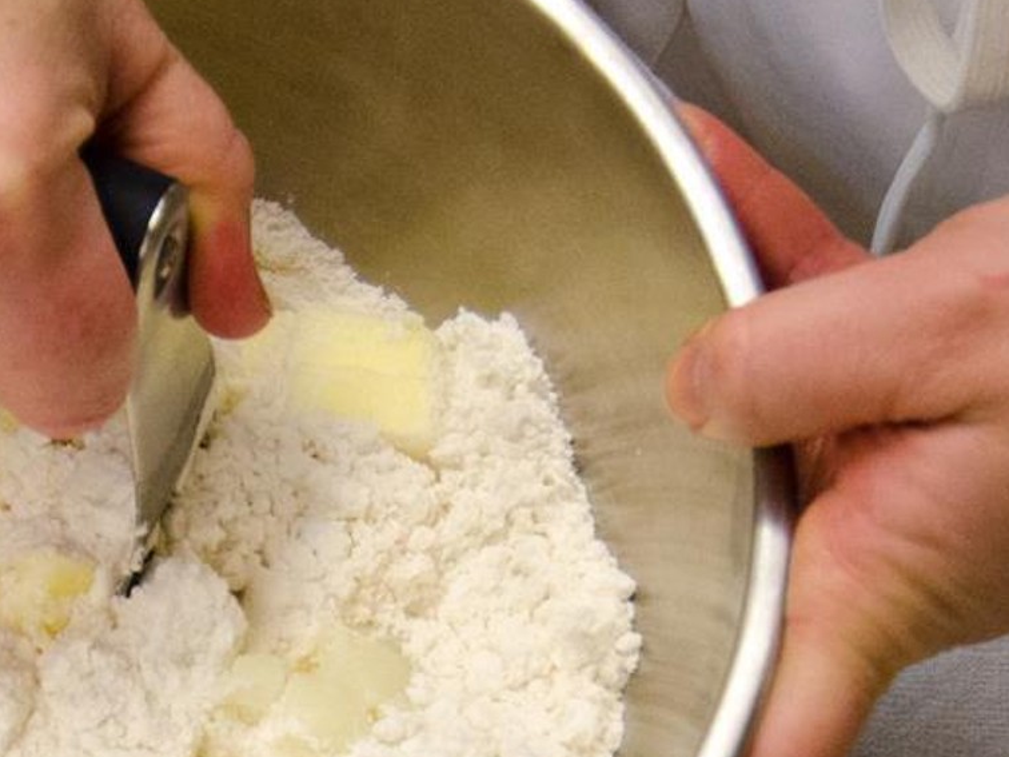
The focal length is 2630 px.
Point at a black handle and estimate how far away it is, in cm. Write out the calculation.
Location: (126, 202)
Endpoints: (115, 155), (142, 271)
Apparent size = √((142 − 115)² + (271 − 155)²) = 119 px
Real size ≈ 1.9 cm
Distance from the camera = focal length × real size ÷ apparent size = 2630 × 1.9 ÷ 119 = 42.0 cm
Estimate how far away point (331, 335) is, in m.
0.523
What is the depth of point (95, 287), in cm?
42.2
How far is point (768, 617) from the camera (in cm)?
43.5
